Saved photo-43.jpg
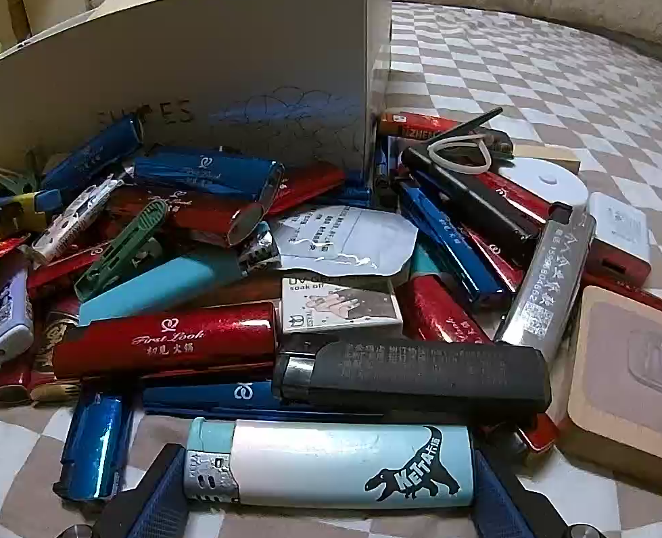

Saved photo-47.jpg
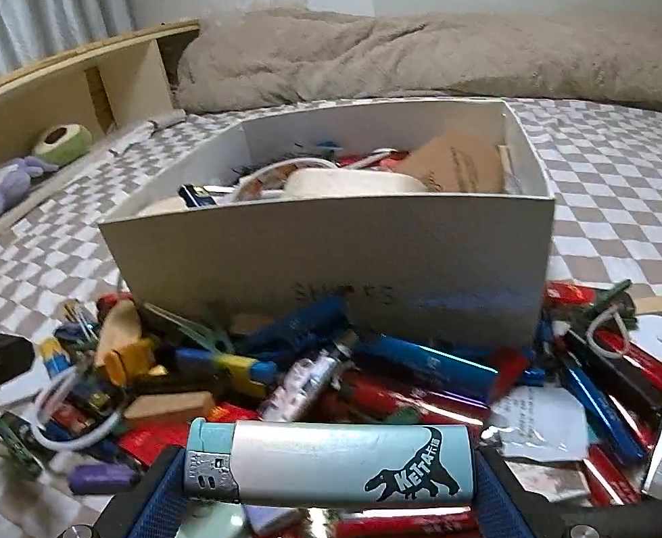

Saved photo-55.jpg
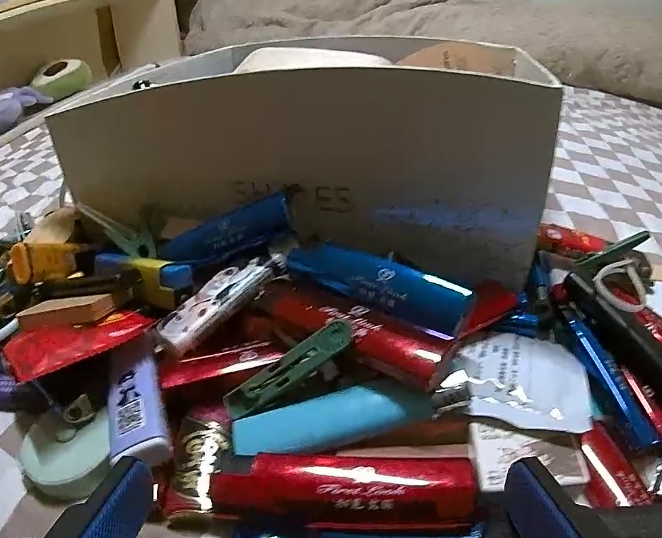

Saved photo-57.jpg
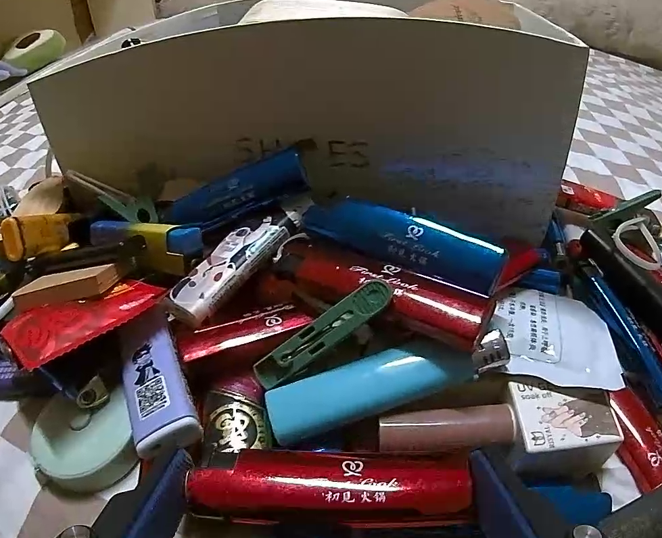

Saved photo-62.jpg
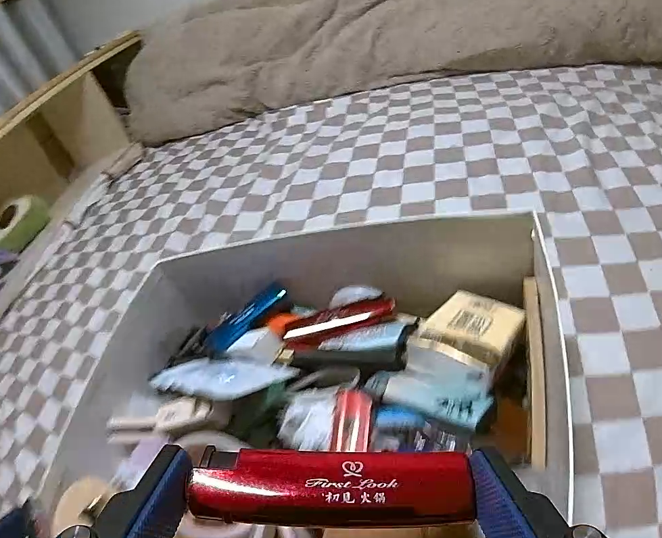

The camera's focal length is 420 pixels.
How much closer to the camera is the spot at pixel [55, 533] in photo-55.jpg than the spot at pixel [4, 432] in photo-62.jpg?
13.6 inches.
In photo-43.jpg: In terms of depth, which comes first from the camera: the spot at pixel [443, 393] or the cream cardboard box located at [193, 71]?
The spot at pixel [443, 393].
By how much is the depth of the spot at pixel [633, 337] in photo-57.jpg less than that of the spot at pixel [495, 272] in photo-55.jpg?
2.0 inches.
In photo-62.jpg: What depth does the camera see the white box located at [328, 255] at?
12.0 inches.
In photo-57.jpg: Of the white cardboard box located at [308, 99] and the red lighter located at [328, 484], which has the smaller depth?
The red lighter.
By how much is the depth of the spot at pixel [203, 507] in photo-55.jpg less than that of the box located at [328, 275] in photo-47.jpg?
5.4 inches.
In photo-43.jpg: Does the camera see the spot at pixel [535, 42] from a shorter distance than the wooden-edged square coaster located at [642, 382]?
No.
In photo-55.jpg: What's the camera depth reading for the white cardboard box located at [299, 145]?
7.4 inches.
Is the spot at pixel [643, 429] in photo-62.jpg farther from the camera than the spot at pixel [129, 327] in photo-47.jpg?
No.
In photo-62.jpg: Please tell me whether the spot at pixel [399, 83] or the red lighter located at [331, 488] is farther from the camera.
The spot at pixel [399, 83].
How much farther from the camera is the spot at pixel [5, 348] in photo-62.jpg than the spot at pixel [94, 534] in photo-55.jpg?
19.0 inches.
